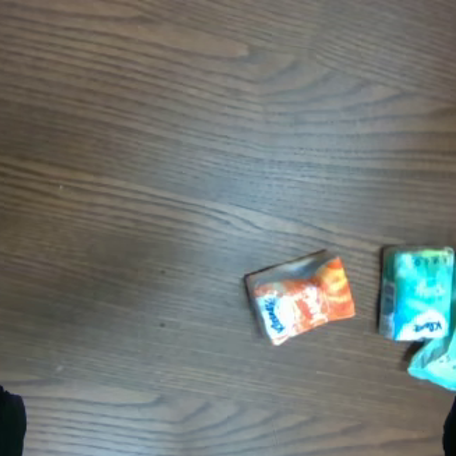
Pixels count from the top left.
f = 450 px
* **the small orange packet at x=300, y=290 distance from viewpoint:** 34 cm
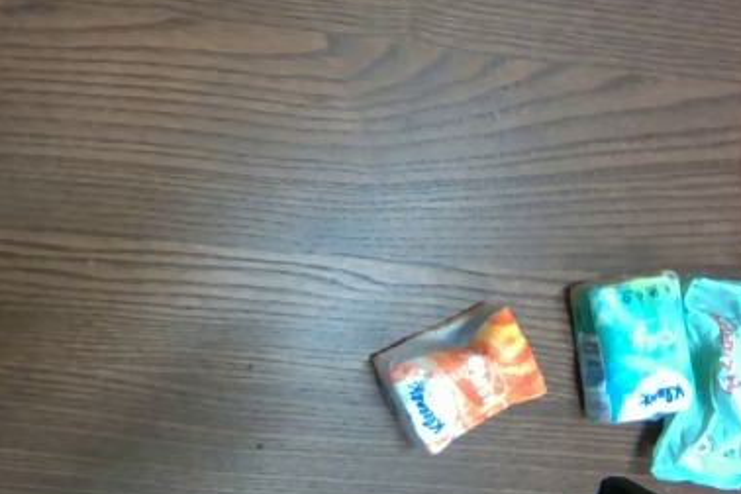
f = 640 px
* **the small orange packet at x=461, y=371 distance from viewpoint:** 32 cm
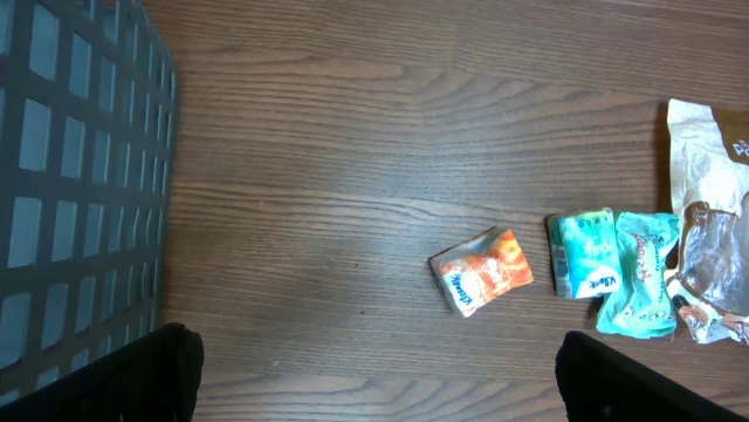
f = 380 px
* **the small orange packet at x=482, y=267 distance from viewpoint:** 32 cm
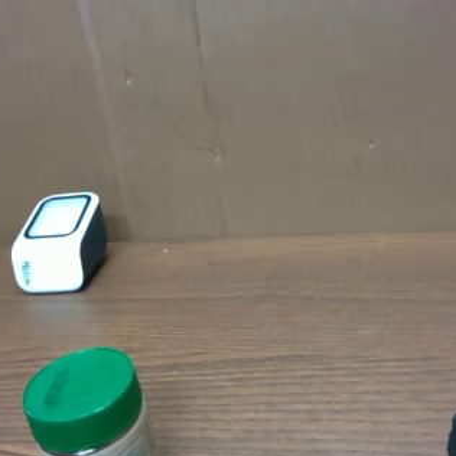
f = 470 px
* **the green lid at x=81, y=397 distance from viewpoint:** 26 cm
